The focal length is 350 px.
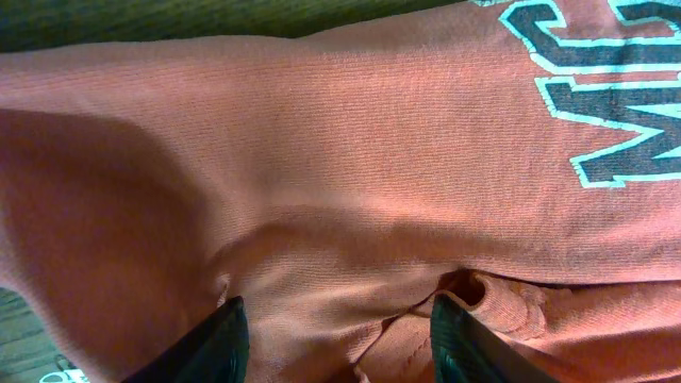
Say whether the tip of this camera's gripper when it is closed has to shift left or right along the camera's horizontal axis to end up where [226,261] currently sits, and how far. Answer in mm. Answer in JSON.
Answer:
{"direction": "left", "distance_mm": 30}

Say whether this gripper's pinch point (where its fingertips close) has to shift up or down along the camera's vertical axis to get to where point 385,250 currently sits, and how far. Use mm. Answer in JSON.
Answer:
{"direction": "up", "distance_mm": 18}

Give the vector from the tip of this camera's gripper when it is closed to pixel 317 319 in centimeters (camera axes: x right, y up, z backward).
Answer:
(-0.6, -0.3, -0.3)

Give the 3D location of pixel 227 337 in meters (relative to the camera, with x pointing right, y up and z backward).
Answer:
(-0.026, -0.033, -0.078)

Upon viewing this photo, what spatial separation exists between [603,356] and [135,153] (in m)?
0.140

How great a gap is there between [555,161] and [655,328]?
0.062m

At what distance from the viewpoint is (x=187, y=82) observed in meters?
0.074

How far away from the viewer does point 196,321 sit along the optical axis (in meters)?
0.092

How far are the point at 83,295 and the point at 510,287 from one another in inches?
4.22

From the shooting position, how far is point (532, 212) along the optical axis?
8.7 centimetres

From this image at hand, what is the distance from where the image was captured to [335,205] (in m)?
0.088

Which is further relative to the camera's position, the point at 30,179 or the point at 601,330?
the point at 601,330

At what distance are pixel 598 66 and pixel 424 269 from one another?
6.2 cm

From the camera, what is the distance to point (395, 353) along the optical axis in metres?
0.104

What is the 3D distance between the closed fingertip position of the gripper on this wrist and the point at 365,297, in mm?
9

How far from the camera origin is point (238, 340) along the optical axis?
8.7 centimetres

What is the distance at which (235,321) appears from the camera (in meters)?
0.084

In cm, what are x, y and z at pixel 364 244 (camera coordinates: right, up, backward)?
(0.6, -1.4, -9.0)

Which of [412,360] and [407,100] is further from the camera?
[412,360]

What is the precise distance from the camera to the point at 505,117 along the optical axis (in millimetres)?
80

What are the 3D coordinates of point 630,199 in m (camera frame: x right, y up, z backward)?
(0.071, -0.002, -0.084)

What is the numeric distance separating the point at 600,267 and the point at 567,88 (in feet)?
0.160

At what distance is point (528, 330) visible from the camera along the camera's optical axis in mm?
95

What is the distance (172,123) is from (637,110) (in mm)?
107
